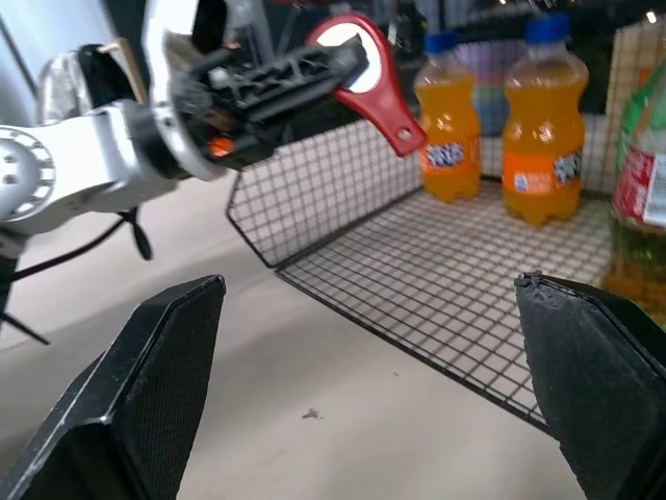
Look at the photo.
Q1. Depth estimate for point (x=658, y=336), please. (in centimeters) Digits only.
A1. 6.5

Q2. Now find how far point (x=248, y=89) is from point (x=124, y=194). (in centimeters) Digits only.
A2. 9.7

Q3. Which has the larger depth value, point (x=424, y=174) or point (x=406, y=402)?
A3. point (x=424, y=174)

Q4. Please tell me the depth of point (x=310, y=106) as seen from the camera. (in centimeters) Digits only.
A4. 22.1

